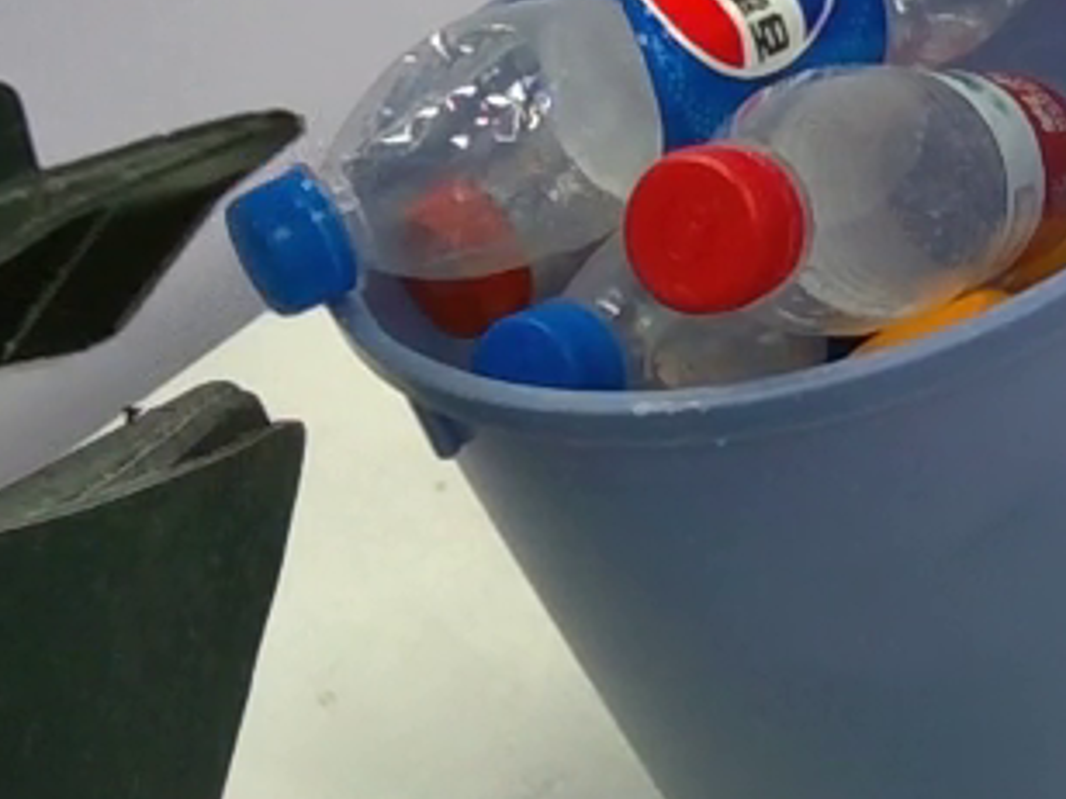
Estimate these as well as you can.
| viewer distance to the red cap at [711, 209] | 28 cm. |
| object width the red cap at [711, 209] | 3 cm. |
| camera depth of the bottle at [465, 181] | 34 cm. |
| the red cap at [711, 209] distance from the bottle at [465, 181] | 8 cm. |
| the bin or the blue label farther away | The blue label. |
